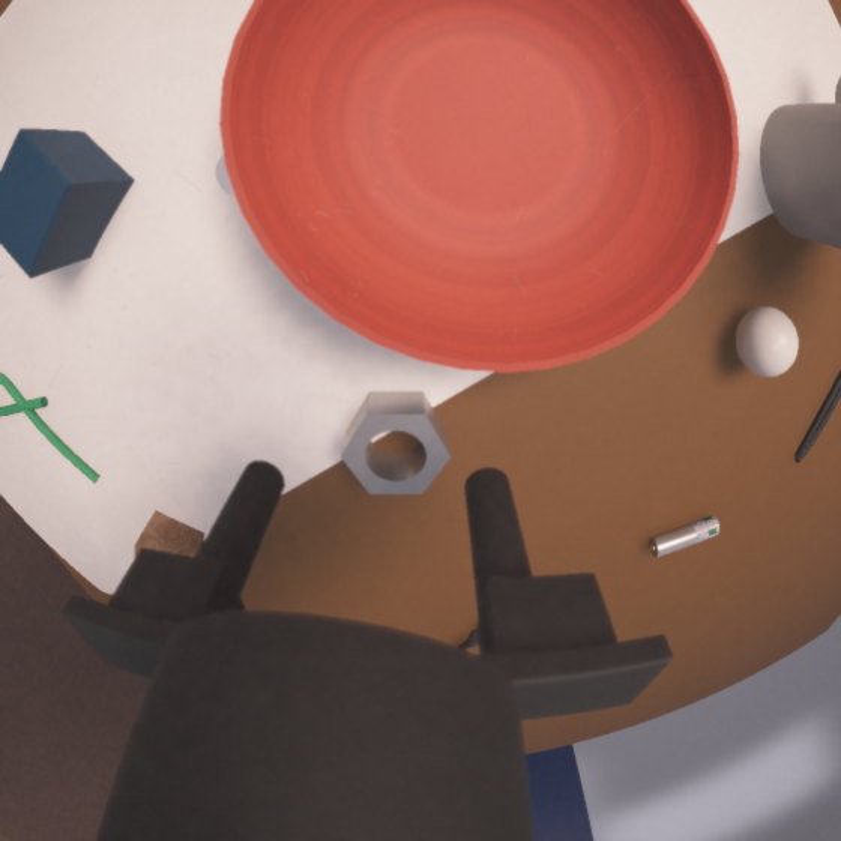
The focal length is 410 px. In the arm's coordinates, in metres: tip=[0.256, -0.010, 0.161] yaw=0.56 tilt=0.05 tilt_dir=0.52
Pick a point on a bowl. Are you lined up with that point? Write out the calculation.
Bowl: at (482, 167)
Spot straight below the gripper: (381, 386)
Offset right in the image ≈ 0.036 m
Offset up in the image ≈ 0.087 m
Image right, in the arm's axes = (cos(yaw), sin(yaw)) = (cos(0.56), sin(0.56)) = (0.847, 0.531)
Image up, in the arm's axes = (-sin(yaw), cos(yaw)) = (-0.531, 0.847)
Move = offset right × image right + offset up × image up = 0.036 × (0.847, 0.531) + 0.087 × (-0.531, 0.847) = (-0.016, 0.093) m
Goal = tip + move = (0.256, -0.010) + (-0.016, 0.093) = (0.240, 0.083) m
Distance to move = √((-0.016)² + 0.093²) = 0.094 m
Lined up (within 0.02 m)? 0.094 ≥ 0.02, so no
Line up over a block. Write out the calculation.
Block: at (57, 198)
Spot straight below the gripper: (381, 386)
Offset right in the image ≈ -0.107 m
Offset up in the image ≈ 0.092 m
Image right, in the arm's axes = (cos(yaw), sin(yaw)) = (cos(0.56), sin(0.56)) = (0.847, 0.531)
Image up, in the arm's axes = (-sin(yaw), cos(yaw)) = (-0.531, 0.847)
Move = offset right × image right + offset up × image up = -0.107 × (0.847, 0.531) + 0.092 × (-0.531, 0.847) = (-0.139, 0.021) m
Goal = tip + move = (0.256, -0.010) + (-0.139, 0.021) = (0.117, 0.011) m
Distance to move = √((-0.139)² + 0.021²) = 0.141 m
Already lined up (within 0.02 m)? 0.141 ≥ 0.02, so no
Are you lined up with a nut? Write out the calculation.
Nut: at (388, 464)
Spot straight below the gripper: (381, 386)
Offset right in the image ≈ 0.003 m
Offset up in the image ≈ -0.033 m
Image right, in the arm's axes = (cos(yaw), sin(yaw)) = (cos(0.56), sin(0.56)) = (0.847, 0.531)
Image up, in the arm's axes = (-sin(yaw), cos(yaw)) = (-0.531, 0.847)
Move = offset right × image right + offset up × image up = 0.003 × (0.847, 0.531) + (-0.033) × (-0.531, 0.847) = (0.020, -0.026) m
Goal = tip + move = (0.256, -0.010) + (0.020, -0.026) = (0.276, -0.036) m
Distance to move = √(0.020² + (-0.026)²) = 0.033 m
Lined up (within 0.02 m)? 0.033 ≥ 0.02, so no
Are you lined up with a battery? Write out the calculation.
Battery: at (684, 536)
Spot straight below the gripper: (381, 386)
Offset right in the image ≈ 0.185 m
Offset up in the image ≈ -0.098 m
Image right, in the arm's axes = (cos(yaw), sin(yaw)) = (cos(0.56), sin(0.56)) = (0.847, 0.531)
Image up, in the arm's axes = (-sin(yaw), cos(yaw)) = (-0.531, 0.847)
Move = offset right × image right + offset up × image up = 0.185 × (0.847, 0.531) + (-0.098) × (-0.531, 0.847) = (0.209, 0.015) m
Goal = tip + move = (0.256, -0.010) + (0.209, 0.015) = (0.465, 0.005) m
Distance to move = √(0.209² + 0.015²) = 0.210 m
Lined up (within 0.02 m)? 0.210 ≥ 0.02, so no
